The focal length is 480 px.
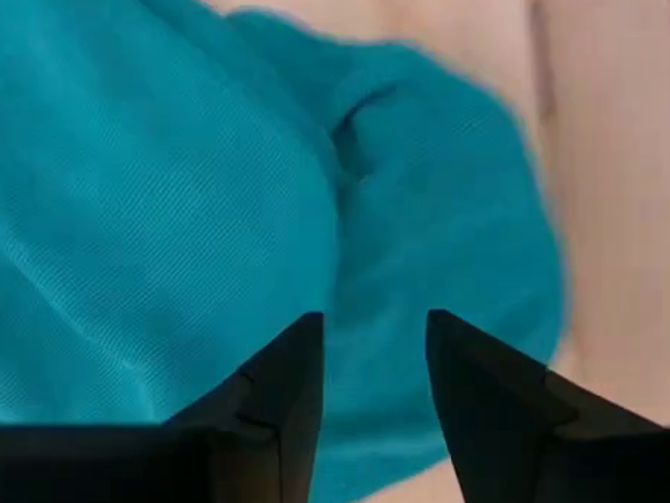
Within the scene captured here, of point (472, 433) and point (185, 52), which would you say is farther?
point (185, 52)

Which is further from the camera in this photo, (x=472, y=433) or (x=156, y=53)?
(x=156, y=53)

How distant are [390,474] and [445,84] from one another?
126 millimetres

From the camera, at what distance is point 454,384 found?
88 millimetres

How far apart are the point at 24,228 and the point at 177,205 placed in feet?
0.14

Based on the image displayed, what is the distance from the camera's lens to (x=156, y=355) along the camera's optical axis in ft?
0.45

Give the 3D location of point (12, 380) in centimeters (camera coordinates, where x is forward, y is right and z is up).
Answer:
(14.2, -9.7, -3.9)

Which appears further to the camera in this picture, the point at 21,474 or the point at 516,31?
the point at 516,31

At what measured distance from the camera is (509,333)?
0.15m

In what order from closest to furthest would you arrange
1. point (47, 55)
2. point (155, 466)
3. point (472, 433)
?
point (155, 466), point (472, 433), point (47, 55)

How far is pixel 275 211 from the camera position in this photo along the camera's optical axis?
0.14 meters

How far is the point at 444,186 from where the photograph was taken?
14.7 cm

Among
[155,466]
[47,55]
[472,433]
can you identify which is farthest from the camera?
[47,55]

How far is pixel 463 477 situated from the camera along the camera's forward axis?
85mm

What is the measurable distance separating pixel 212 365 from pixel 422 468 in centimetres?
7.6

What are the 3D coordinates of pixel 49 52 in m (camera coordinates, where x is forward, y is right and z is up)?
(0.132, -0.080, 0.056)

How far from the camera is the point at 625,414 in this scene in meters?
0.06

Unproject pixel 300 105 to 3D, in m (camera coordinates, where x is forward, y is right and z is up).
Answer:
(0.147, -0.011, 0.045)

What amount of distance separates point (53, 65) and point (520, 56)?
0.458 feet

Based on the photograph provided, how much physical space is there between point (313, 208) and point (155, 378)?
67 millimetres

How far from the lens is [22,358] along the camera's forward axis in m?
0.14

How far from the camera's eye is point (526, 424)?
6.3 cm

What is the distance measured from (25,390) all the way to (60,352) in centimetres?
1.4
